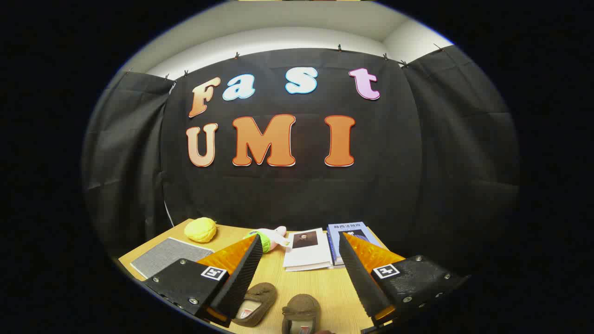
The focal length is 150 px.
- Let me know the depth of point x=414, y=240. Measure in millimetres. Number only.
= 720
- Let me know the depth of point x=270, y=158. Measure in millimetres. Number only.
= 805
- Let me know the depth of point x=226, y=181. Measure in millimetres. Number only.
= 849
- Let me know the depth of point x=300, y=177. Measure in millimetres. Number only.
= 814
